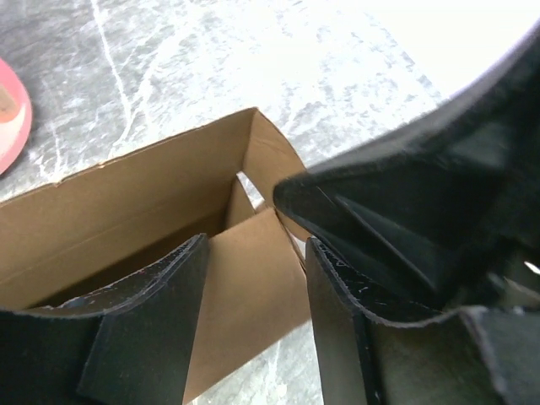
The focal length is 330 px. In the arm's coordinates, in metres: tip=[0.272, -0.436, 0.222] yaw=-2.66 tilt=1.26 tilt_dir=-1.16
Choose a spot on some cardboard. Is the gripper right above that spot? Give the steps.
Cardboard: at (250, 307)
Going straight down, the gripper lands at: (252, 248)
Error right in the image ~ 0.002 m
Error up in the image ~ -0.027 m
Image right, in the arm's axes = (cos(yaw), sin(yaw)) = (cos(-2.66), sin(-2.66)) = (-0.886, -0.463)
Image up, in the arm's axes = (-sin(yaw), cos(yaw)) = (0.463, -0.886)
Move = error right * image right + error up * image up = 0.002 * (-0.886, -0.463) + (-0.027) * (0.463, -0.886) = (-0.014, 0.023) m
Target = tip + move = (0.272, -0.436) + (-0.014, 0.023) = (0.258, -0.413) m
Length of the move = sqrt((-0.014)**2 + 0.023**2) = 0.027 m
Lined up (within 0.02 m)? 0.027 >= 0.02, so no
